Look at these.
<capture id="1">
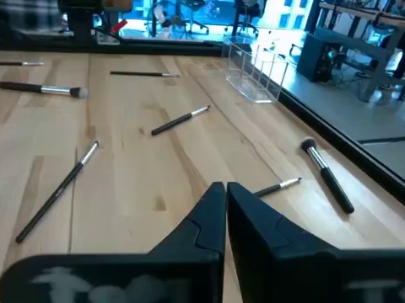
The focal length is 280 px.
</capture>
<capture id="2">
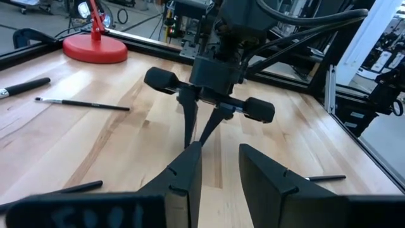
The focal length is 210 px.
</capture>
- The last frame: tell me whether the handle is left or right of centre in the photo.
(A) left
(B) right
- (A)
